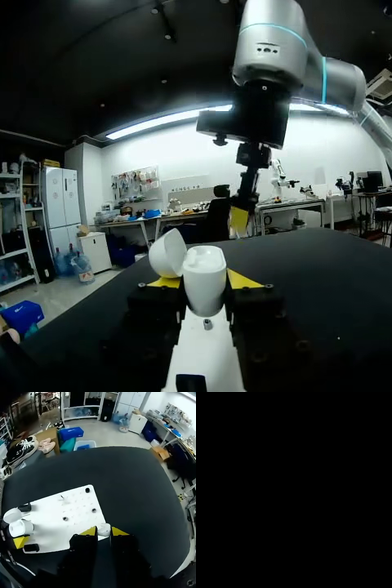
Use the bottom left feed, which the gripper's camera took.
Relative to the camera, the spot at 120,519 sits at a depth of 0.229m.
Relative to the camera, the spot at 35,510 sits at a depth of 0.209m.
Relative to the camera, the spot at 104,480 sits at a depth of 0.279m.
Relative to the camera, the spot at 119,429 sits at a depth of 1.851m.
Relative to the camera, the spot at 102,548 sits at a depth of 0.191m.
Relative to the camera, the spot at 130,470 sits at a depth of 0.311m.
